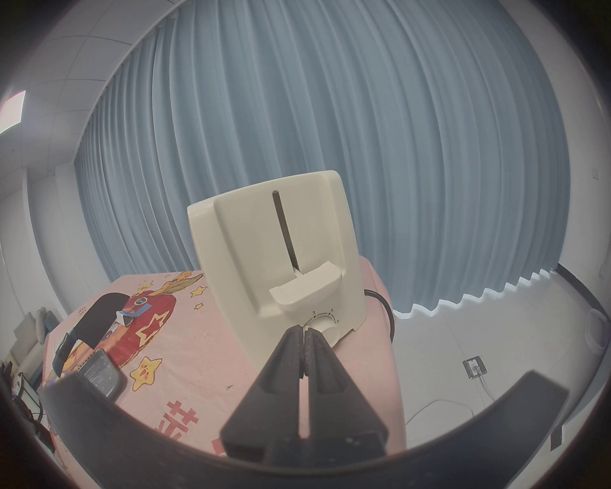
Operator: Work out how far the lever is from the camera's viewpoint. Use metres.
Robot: 0.106 meters
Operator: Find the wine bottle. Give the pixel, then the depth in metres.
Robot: This image doesn't seem to have a wine bottle in it.
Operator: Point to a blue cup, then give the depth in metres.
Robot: I don't see any blue cup in this image.
